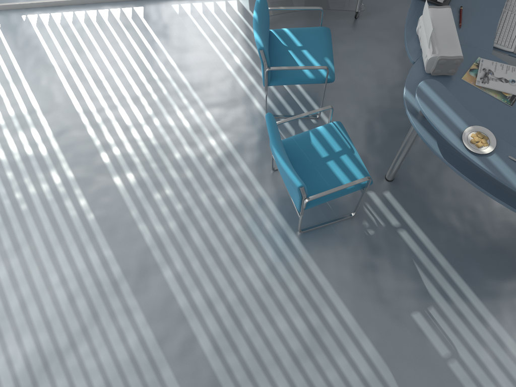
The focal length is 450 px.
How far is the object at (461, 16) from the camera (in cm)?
267.6
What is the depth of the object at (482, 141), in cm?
214.5
